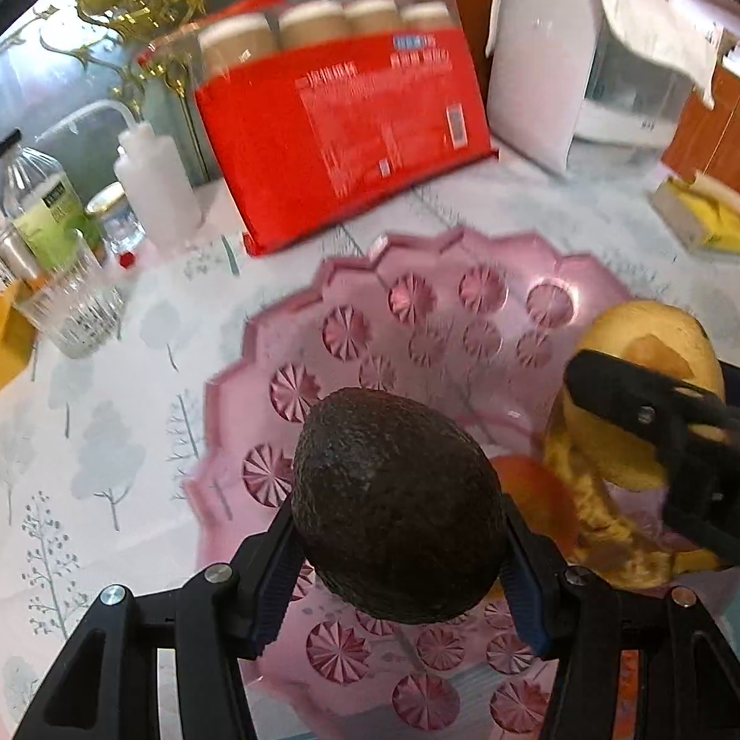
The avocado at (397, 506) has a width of 5 cm.
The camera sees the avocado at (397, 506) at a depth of 8 cm.
